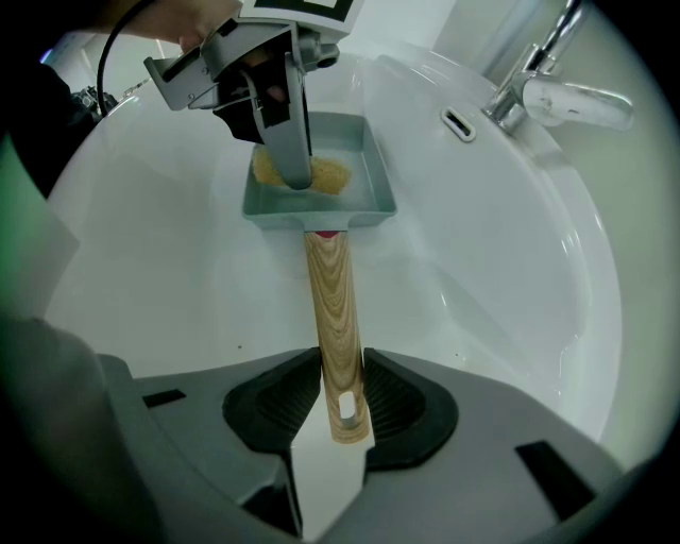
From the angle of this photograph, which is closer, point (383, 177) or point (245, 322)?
point (245, 322)

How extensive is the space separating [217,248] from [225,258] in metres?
0.019

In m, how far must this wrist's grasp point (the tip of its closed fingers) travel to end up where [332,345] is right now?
0.005

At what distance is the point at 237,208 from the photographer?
0.172 meters

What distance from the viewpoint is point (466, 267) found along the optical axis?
0.471 feet

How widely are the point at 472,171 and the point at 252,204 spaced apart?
23.5cm

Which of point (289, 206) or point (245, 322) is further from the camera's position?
point (289, 206)

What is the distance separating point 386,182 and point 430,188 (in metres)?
0.054

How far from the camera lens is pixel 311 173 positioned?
0.139m

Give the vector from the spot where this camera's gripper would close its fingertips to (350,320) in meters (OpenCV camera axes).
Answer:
(0.014, -0.015, 0.011)

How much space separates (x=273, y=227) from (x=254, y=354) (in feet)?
0.434

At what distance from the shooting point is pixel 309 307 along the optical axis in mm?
153

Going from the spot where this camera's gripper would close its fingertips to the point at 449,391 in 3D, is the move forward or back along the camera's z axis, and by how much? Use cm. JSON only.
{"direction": "back", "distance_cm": 6.0}

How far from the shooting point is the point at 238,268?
0.154 meters

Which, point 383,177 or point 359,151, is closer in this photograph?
point 383,177

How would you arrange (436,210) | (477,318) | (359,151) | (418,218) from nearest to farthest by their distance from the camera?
(477,318) → (436,210) → (418,218) → (359,151)

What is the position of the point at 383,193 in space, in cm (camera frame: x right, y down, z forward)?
(5.2, -9.4, 18.5)

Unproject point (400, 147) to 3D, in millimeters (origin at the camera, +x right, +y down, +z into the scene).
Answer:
(83, -173, 187)

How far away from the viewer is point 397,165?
0.654 feet

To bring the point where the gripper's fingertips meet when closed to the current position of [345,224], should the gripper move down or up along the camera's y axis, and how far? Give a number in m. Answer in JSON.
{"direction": "up", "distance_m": 0.095}

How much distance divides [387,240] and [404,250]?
24 millimetres

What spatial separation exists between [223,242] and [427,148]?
265mm

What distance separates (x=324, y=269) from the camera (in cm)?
12.8

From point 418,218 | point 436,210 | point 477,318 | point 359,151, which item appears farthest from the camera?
point 359,151

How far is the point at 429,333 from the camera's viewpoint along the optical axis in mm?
163

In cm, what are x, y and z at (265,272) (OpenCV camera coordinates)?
(-7.8, 0.3, 15.6)

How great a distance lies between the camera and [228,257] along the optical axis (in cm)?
15.5
